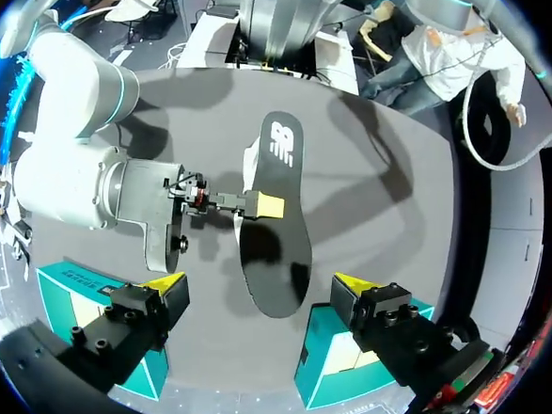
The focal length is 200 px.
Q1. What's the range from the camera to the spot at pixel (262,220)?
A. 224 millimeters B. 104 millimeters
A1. A

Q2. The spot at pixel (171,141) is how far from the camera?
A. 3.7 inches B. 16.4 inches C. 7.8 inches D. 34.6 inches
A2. B

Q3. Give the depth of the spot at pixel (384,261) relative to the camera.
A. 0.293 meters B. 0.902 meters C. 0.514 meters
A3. C

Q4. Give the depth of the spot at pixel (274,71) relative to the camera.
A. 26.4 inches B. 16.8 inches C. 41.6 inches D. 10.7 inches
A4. A

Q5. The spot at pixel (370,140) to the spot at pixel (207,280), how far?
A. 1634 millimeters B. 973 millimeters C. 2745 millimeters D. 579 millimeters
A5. D

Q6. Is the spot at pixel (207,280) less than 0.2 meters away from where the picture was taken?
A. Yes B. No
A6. B

